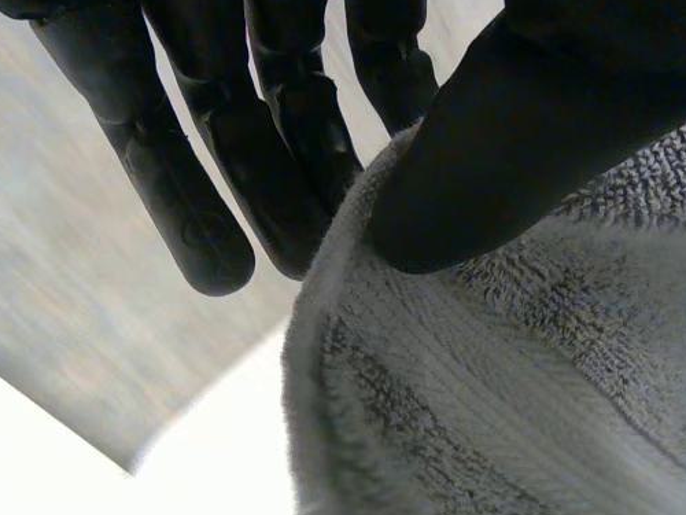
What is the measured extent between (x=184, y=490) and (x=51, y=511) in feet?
0.47

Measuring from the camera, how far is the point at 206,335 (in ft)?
2.31

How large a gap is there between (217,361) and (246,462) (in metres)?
0.15

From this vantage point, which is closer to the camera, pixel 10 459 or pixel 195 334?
pixel 10 459

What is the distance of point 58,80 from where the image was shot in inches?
23.76

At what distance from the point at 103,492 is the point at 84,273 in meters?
0.26

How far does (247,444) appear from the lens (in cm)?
63.8

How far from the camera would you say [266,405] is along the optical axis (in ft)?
2.21

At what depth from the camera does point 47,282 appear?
63.8cm

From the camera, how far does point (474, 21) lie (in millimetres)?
730

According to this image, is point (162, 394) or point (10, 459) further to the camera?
point (162, 394)

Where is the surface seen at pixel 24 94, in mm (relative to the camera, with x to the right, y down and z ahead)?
(-342, -175, 597)

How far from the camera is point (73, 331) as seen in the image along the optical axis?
25.79 inches

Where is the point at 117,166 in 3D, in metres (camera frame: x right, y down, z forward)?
(-0.259, -0.104, 0.635)

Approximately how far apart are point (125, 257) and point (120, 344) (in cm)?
11.0

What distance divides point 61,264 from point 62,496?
257 millimetres

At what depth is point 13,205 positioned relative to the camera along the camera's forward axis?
2.014 ft

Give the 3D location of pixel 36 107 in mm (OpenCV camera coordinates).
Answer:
(-332, -162, 603)

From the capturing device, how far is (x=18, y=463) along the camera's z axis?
0.54 m

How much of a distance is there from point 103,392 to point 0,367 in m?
0.12
